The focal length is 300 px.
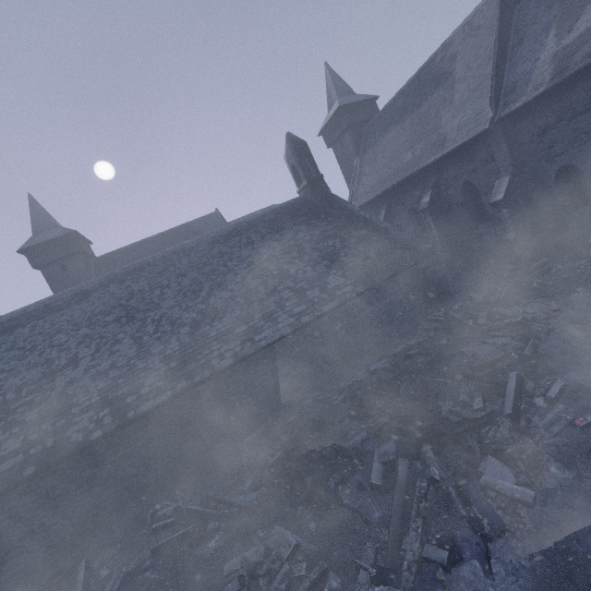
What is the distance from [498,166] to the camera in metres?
14.2

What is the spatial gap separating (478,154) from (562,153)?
11.1 feet

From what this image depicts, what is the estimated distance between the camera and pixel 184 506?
851 centimetres

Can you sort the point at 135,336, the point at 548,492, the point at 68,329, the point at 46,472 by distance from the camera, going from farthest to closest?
the point at 68,329 > the point at 135,336 > the point at 46,472 > the point at 548,492

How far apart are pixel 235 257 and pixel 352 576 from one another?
44.5 feet

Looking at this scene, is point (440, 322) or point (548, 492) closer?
point (548, 492)

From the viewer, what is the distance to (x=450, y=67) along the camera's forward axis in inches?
661

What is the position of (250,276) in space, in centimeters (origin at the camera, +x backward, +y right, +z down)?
(-1480, -224, -95)

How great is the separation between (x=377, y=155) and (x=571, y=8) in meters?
12.3

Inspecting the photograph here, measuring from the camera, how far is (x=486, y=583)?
4328 millimetres

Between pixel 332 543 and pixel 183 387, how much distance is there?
24.1ft

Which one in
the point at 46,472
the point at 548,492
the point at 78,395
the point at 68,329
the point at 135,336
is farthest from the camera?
the point at 68,329

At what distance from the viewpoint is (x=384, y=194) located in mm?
21578

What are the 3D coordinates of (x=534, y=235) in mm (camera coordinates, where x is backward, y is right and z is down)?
(-14055, 11354, -2833)

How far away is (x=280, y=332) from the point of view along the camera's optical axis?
1229cm

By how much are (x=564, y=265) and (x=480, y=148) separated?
6.72 m

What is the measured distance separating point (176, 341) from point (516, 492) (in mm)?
11599

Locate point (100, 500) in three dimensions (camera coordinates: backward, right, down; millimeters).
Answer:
(-10094, -6671, 7018)

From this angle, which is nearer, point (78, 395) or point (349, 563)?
point (349, 563)

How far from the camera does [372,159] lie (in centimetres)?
2361

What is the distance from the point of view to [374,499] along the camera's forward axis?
609cm

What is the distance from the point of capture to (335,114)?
84.7ft

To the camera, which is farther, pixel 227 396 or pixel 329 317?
pixel 329 317
